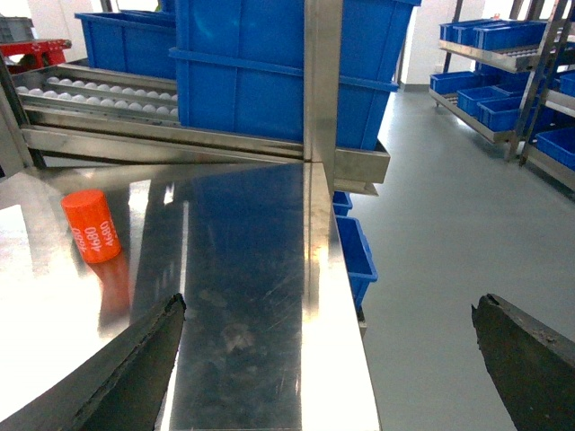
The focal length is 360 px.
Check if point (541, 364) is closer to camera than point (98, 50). Yes
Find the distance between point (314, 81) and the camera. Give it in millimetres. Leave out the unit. 664
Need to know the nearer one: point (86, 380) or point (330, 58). point (86, 380)
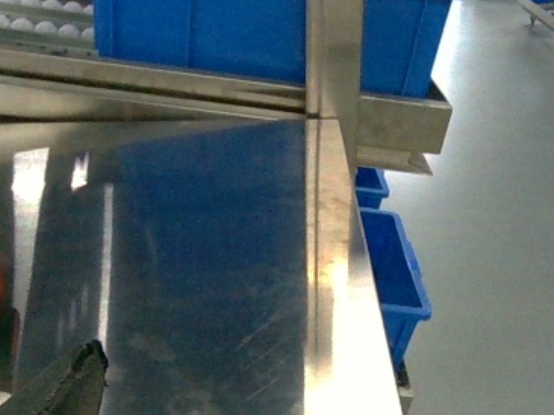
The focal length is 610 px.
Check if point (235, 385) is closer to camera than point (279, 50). Yes
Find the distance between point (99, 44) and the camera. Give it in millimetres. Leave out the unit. 820
